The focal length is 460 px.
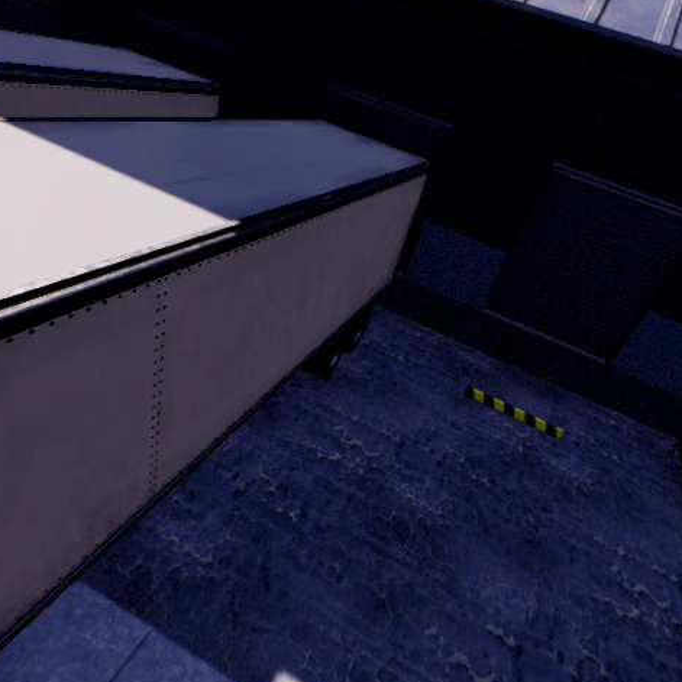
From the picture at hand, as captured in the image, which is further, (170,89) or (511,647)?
(170,89)

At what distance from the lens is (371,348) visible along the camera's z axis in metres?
10.7

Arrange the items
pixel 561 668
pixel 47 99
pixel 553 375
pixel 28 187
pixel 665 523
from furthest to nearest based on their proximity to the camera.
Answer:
pixel 553 375 > pixel 665 523 > pixel 47 99 > pixel 561 668 > pixel 28 187

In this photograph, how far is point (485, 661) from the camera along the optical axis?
5.48 metres

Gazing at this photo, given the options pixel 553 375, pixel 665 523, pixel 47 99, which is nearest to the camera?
pixel 47 99

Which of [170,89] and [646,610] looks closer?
[646,610]

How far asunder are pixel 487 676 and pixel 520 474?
375 cm

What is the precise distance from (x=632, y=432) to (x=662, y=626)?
4.94 meters

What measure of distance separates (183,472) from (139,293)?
2.53 meters

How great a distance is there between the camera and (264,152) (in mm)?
6382

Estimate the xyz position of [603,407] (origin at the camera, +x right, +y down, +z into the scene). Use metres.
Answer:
(6.44, 1.65, 10.99)

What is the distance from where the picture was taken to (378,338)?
1112cm

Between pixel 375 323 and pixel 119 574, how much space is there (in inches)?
307

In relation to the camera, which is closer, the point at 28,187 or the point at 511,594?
the point at 28,187

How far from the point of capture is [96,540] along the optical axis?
4.07m

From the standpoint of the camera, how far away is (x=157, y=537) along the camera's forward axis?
5874 millimetres

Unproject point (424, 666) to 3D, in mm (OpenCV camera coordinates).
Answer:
(1002, 3845, 5284)

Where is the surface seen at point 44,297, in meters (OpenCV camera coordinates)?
(-1.61, -0.23, 2.61)

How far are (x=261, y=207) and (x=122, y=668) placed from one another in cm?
449

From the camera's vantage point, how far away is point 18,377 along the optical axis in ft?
8.67

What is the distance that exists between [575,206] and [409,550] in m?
7.17

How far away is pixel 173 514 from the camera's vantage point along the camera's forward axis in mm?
6181

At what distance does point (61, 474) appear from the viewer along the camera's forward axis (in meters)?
3.30
